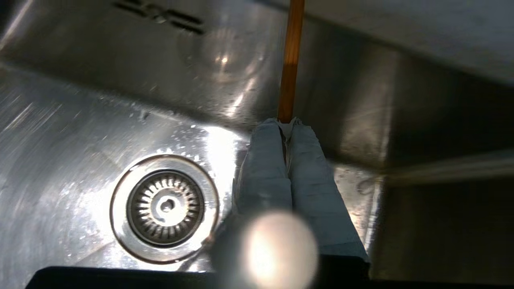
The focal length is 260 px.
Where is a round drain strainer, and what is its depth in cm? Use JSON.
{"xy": [165, 208], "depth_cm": 28.8}
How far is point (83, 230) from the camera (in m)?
0.28
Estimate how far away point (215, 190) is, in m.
0.30
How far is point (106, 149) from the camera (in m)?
0.29
